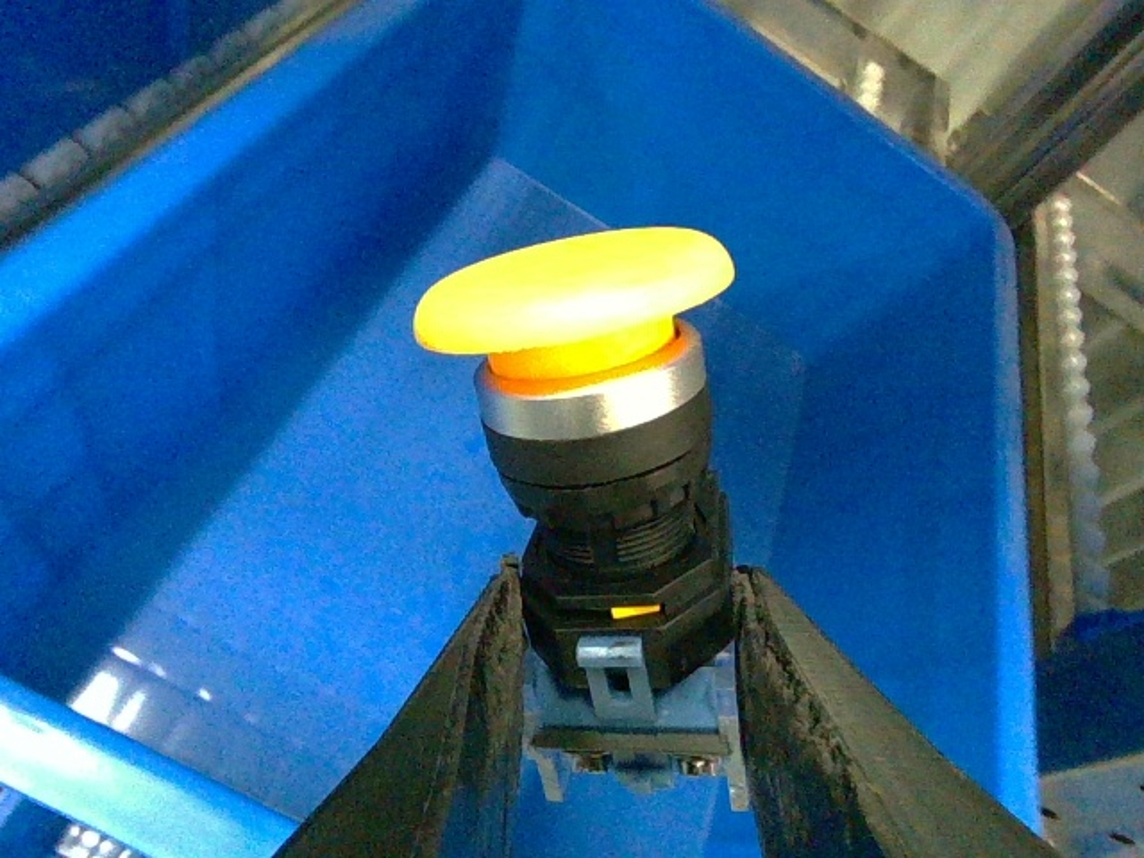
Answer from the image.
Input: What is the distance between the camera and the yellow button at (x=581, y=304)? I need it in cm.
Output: Roughly 7.7 centimeters from the viewpoint.
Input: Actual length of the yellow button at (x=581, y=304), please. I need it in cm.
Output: I make the yellow button at (x=581, y=304) about 3.8 centimeters.
